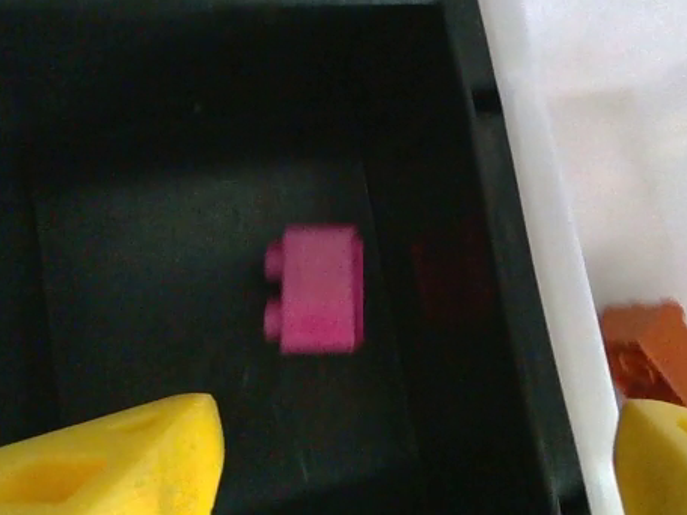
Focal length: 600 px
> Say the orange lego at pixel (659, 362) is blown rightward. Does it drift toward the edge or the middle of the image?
the edge
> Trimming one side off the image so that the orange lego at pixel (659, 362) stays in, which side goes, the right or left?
left
